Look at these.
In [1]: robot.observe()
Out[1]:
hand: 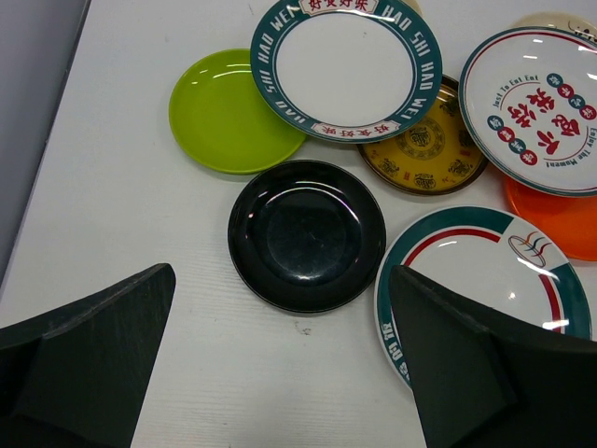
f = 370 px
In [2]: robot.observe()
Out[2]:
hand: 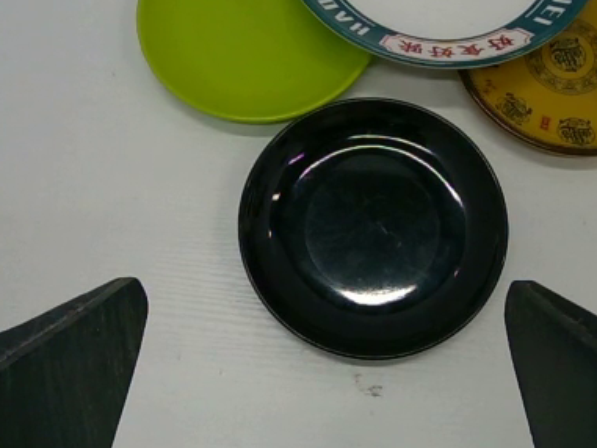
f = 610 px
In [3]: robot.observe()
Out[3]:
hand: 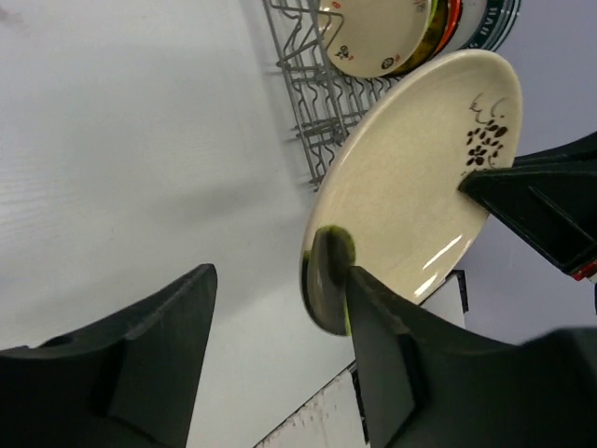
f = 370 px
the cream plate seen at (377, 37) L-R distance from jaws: Right by 11.1 centimetres
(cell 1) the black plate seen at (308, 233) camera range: 35.6 centimetres
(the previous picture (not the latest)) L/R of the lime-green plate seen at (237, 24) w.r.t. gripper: Left
